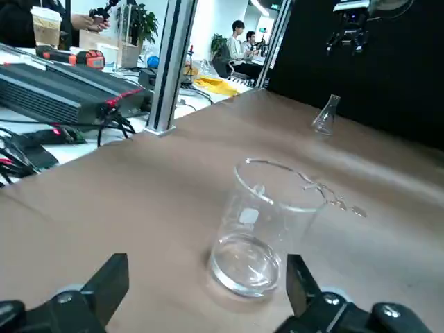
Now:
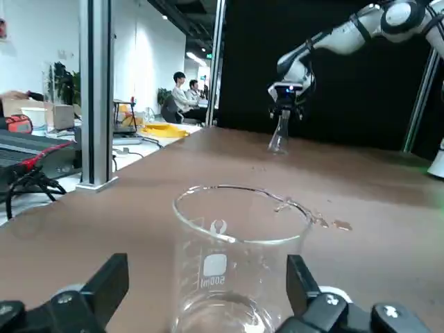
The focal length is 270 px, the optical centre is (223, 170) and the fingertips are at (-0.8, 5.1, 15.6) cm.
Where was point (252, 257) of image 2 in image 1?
[279, 216]
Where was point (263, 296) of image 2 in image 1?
[278, 246]
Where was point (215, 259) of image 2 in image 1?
[250, 212]
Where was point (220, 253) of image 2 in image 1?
[255, 208]
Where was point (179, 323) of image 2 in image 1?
[216, 248]
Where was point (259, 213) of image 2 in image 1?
[291, 187]
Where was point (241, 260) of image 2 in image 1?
[272, 218]
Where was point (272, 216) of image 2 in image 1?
[300, 192]
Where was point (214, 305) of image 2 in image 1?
[241, 243]
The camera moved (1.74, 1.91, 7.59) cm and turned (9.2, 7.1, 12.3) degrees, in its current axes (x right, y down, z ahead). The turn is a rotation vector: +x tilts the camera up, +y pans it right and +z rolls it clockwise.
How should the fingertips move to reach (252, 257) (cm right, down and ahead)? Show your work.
Same point in image 1: (279, 216)
Lens distortion: small
Corrected for the turn = (279, 216) rotated by (-9.2, -7.1, -12.3) degrees = (260, 251)
Parallax in x = 260 - 252 = 8 px, too small to triangulate
Depth by eye ≈ 17.3 cm
Right of the camera = (x - centre x) · depth / focal length = (252 - 223) · 17.3 / 270 = 1.9 cm
Down from the camera = (y - centre y) · depth / focal length = (257 - 170) · 17.3 / 270 = 5.6 cm
Offset = (right, down, depth) - fingertips = (1.9, 5.6, 17.3) - (-0.8, 5.1, 15.6) = (2.7, 0.5, 1.7) cm
If I closed now, would that point be between the fingertips? no
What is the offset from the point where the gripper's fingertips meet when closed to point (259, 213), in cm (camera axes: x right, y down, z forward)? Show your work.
Same point in image 1: (291, 187)
Lens distortion: small
Corrected for the turn = (291, 187) rotated by (-9.2, -7.1, -12.3) degrees = (264, 219)
Parallax in y = 219 - 213 = 6 px, too small to triangulate
Depth by eye ≈ 23.4 cm
Right of the camera = (x - centre x) · depth / focal length = (259 - 223) · 23.4 / 270 = 3.1 cm
Down from the camera = (y - centre y) · depth / focal length = (213 - 170) · 23.4 / 270 = 3.7 cm
Offset = (right, down, depth) - fingertips = (3.1, 3.7, 23.4) - (-0.8, 5.1, 15.6) = (3.9, -1.4, 7.8) cm
If I closed now, would that point be between the fingertips? no
